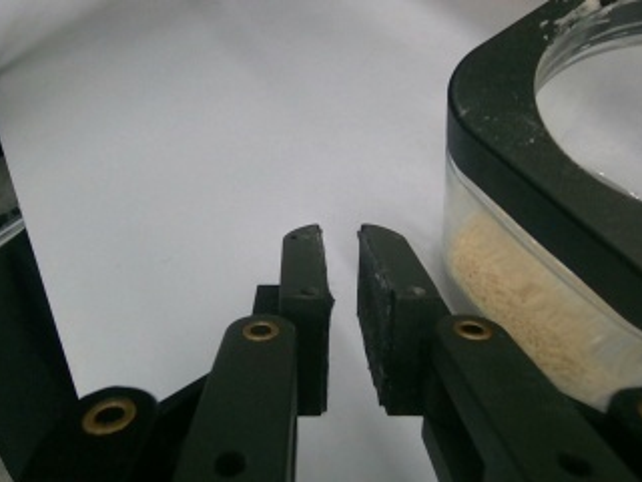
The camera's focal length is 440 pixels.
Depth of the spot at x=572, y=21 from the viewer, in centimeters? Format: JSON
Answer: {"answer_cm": 9.1}
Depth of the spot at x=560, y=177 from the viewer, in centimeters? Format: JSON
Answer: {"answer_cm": 7.4}
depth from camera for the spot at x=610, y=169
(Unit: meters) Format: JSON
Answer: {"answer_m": 0.162}
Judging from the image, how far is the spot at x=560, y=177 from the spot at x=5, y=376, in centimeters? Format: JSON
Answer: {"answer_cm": 22.8}
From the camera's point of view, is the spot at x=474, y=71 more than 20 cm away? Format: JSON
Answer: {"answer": false}
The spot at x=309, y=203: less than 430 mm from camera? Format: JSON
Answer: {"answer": true}
